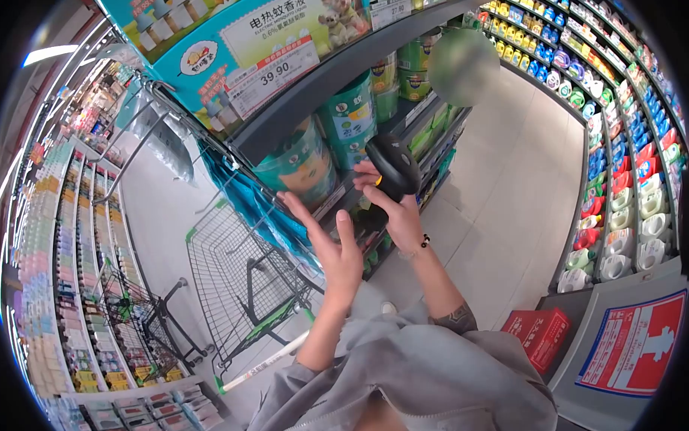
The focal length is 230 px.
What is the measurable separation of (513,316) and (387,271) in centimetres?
106.1

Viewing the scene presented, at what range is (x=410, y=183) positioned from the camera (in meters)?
0.303

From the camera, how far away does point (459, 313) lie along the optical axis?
35.5 cm

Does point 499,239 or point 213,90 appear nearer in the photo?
point 213,90

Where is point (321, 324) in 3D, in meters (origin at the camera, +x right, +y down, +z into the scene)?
(-0.037, 0.177, 0.346)

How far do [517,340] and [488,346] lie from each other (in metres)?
0.087

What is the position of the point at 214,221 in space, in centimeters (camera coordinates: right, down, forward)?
(-74.8, 3.0, 118.8)

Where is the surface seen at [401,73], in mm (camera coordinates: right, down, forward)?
(139, -348, 480)

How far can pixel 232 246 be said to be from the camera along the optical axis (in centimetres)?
132.0

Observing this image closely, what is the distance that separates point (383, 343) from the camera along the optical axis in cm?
41.2

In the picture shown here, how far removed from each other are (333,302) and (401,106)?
19.89 inches

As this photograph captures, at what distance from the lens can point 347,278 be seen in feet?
1.010

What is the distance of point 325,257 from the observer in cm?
30.9

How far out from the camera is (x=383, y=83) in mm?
421

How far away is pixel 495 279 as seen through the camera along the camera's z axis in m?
1.409

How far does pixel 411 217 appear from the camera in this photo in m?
0.326

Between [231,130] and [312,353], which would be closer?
[231,130]

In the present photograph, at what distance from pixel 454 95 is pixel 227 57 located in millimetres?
905

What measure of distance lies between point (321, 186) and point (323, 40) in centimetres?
25.0

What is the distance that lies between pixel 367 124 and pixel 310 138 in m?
0.139

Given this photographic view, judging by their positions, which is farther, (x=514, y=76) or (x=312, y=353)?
(x=514, y=76)

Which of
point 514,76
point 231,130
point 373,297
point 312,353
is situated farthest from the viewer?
point 514,76

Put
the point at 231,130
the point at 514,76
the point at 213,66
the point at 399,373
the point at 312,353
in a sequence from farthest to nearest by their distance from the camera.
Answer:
1. the point at 514,76
2. the point at 312,353
3. the point at 399,373
4. the point at 231,130
5. the point at 213,66
